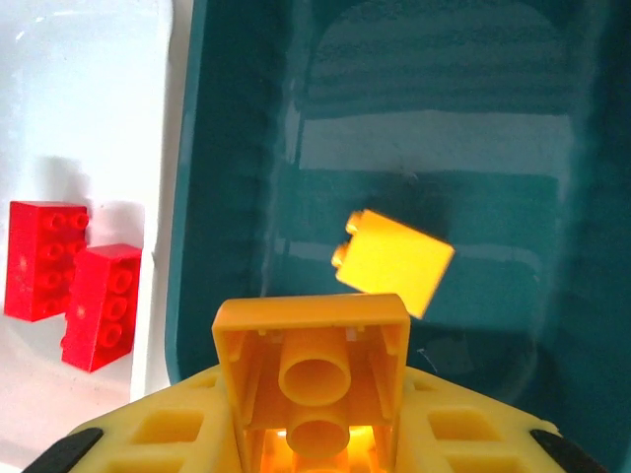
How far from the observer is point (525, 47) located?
6.60 inches

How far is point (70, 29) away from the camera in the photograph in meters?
0.216

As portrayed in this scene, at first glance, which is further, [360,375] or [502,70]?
[502,70]

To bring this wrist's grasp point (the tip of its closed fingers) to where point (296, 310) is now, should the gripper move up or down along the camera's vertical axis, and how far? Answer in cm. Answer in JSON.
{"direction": "up", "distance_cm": 2.4}

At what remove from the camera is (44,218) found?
0.203m

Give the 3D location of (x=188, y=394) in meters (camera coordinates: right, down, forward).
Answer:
(-0.025, 0.030, 0.075)

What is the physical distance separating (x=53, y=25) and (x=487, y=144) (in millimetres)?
242

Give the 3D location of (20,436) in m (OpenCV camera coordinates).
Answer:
(-0.200, 0.132, 0.260)

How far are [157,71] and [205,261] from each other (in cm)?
7.4

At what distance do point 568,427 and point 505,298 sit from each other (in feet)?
0.183

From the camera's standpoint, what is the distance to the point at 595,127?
6.23 inches

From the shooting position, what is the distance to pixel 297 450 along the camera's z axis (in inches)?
2.92

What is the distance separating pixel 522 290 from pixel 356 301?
141 millimetres

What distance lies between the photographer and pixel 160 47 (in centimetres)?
14.0

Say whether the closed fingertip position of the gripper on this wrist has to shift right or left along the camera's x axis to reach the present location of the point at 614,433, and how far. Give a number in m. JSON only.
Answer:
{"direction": "right", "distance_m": 0.094}

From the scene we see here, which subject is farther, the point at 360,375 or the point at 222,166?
the point at 222,166

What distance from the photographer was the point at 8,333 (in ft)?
0.808

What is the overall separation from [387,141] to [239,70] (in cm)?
7.5

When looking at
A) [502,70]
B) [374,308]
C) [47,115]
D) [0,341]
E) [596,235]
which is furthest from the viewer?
[0,341]

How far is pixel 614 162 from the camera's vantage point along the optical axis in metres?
0.146

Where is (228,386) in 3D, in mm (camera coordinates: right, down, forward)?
(-15, 26, 68)

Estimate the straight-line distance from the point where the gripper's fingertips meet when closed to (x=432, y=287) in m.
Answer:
0.079

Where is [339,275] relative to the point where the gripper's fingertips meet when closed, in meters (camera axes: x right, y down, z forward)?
(0.009, -0.021, 0.070)

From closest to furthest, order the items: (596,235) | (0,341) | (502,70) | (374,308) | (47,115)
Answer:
(374,308), (596,235), (502,70), (47,115), (0,341)

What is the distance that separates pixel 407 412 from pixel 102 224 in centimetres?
21.7

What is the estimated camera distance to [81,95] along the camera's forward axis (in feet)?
0.727
